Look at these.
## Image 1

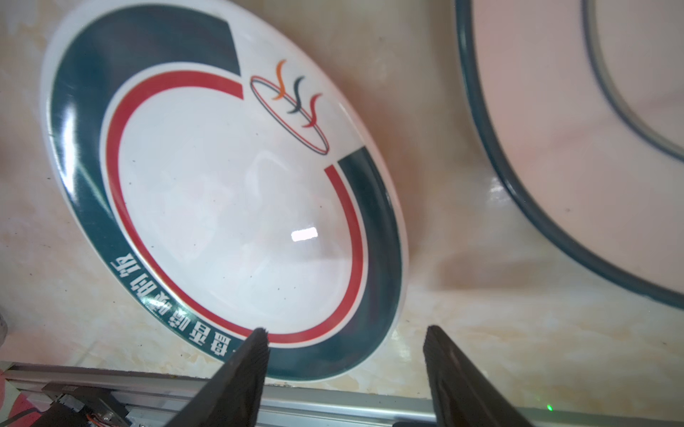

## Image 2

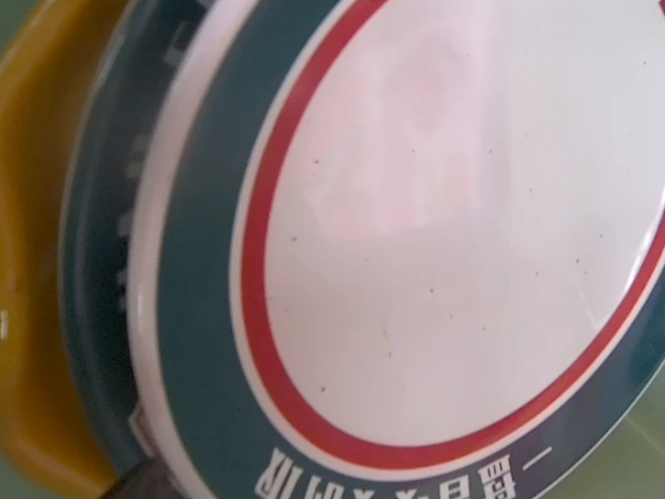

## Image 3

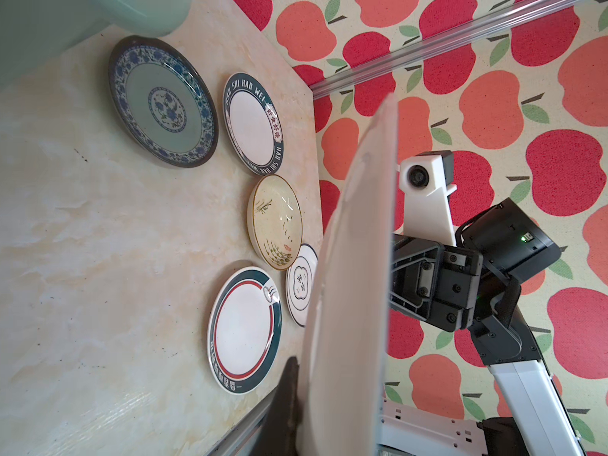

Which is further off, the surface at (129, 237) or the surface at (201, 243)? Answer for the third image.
the surface at (201, 243)
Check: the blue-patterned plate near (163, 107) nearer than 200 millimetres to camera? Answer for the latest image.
no
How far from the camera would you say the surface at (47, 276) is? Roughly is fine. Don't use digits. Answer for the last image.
two hundred twenty-nine millimetres
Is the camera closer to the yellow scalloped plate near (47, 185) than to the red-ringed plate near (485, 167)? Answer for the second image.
yes
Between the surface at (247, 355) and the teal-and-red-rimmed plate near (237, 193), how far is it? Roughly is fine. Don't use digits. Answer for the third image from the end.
sixty-one millimetres
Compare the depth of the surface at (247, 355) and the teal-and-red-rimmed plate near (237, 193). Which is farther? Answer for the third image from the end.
the teal-and-red-rimmed plate near (237, 193)
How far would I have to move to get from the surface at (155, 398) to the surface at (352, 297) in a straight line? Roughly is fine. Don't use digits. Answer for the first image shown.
three hundred fifty millimetres
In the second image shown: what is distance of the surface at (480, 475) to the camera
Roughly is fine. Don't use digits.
one hundred seventy-three millimetres
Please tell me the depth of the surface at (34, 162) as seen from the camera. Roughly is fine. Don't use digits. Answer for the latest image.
two hundred twenty-eight millimetres
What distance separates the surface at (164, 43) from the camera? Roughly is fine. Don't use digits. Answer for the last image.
three hundred thirty-one millimetres
